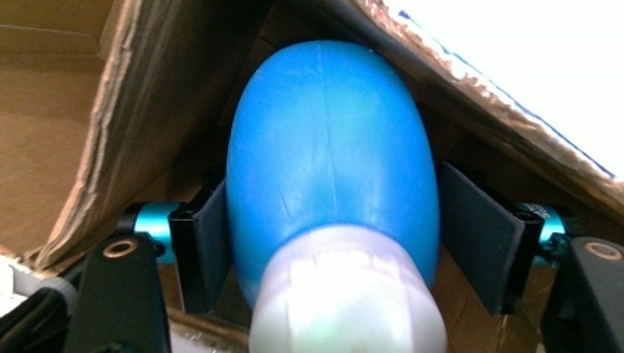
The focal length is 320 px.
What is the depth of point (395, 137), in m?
0.080
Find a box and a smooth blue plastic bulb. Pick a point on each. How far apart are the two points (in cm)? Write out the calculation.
Box: at (127, 71), depth ≈ 6.7 cm
Smooth blue plastic bulb: at (330, 163), depth ≈ 7.5 cm
Gap in the image plane ≈ 4.7 cm
Depth gap = 7.5 - 6.7 = 0.8 cm
Distance = √(gap in the image plane² + depth gap²) = √(4.7² + 0.8²) = 4.8 cm
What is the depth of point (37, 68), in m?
0.162
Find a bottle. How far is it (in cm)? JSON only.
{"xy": [331, 190], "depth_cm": 7.3}
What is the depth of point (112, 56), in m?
0.064
